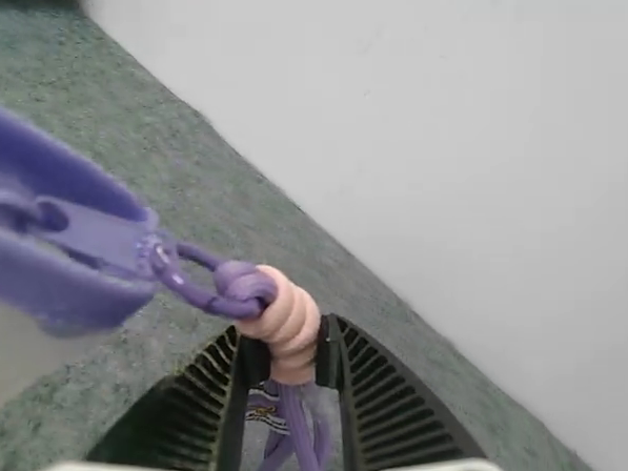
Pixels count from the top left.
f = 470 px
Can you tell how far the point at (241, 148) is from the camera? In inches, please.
That's 18.2 inches.

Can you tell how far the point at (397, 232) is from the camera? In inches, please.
That's 16.7 inches.

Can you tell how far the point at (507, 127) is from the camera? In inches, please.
That's 13.8 inches.

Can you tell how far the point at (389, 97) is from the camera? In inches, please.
That's 15.0 inches.

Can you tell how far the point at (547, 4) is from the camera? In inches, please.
That's 12.2 inches.

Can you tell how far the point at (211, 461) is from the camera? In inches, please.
That's 3.1 inches.

